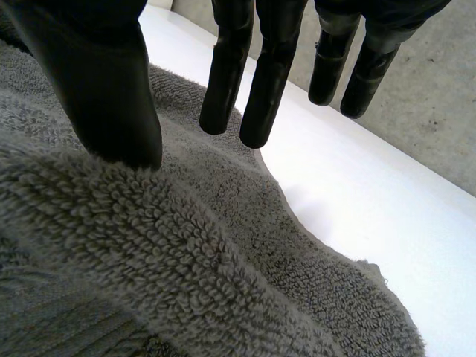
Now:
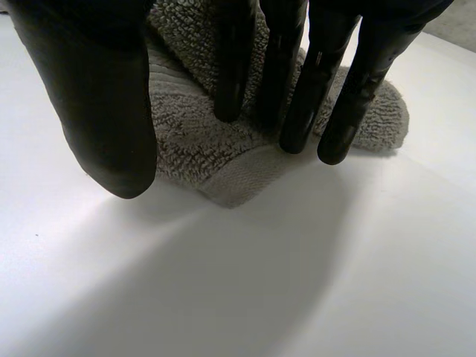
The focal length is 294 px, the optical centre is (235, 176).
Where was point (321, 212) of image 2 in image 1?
out of view
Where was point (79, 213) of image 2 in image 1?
out of view
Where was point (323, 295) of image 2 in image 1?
out of view
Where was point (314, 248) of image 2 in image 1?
out of view
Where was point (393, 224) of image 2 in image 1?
out of view
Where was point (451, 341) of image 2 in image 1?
out of view
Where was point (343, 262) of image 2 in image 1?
out of view
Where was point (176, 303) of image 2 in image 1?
out of view
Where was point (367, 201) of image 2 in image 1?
out of view
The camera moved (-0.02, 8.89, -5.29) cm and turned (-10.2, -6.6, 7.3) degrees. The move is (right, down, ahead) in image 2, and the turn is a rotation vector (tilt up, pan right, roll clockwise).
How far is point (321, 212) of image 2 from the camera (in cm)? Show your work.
Same point in image 1: out of view, so can't triangulate
Depth by eye ≈ 14.4 cm
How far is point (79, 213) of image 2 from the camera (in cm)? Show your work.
Same point in image 1: out of view, so can't triangulate
Depth by eye ≈ 11.9 cm
